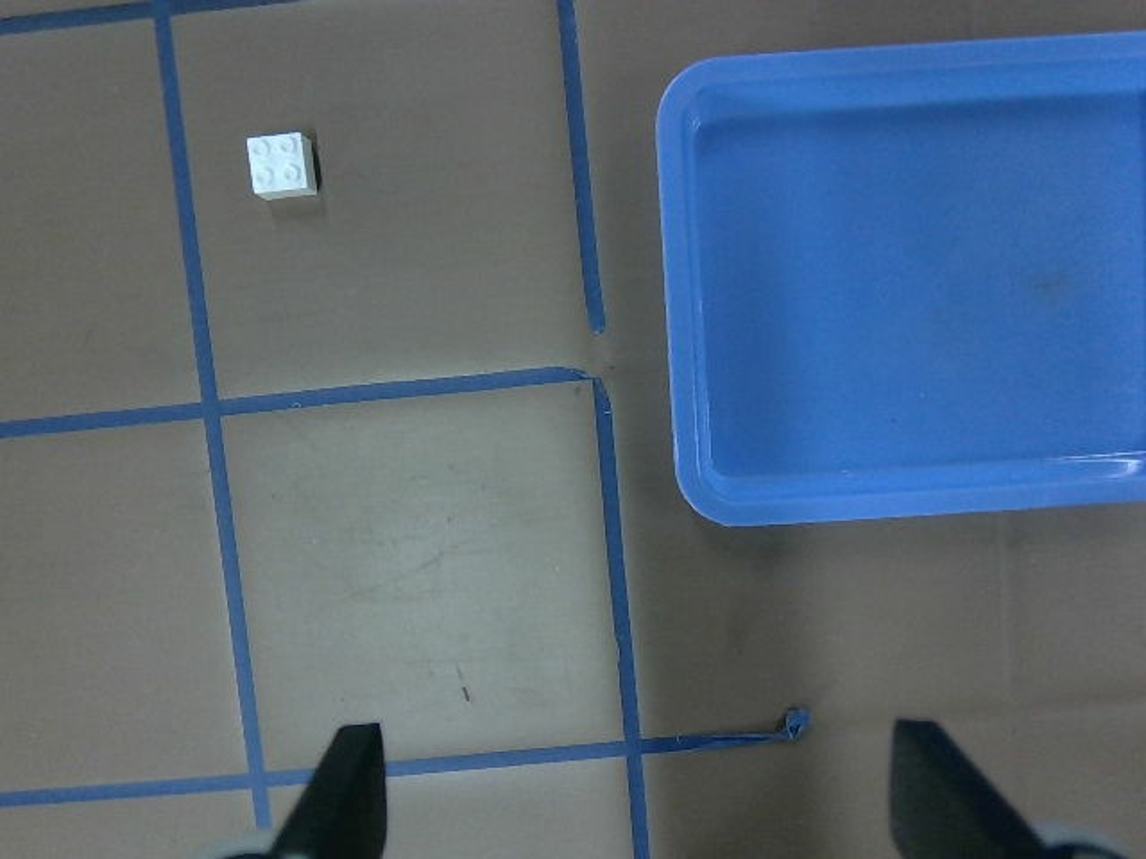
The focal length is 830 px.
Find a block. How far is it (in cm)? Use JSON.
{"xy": [280, 160], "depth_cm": 48.0}
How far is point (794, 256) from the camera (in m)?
0.498
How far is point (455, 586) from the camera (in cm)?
51.8
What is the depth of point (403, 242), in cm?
50.1
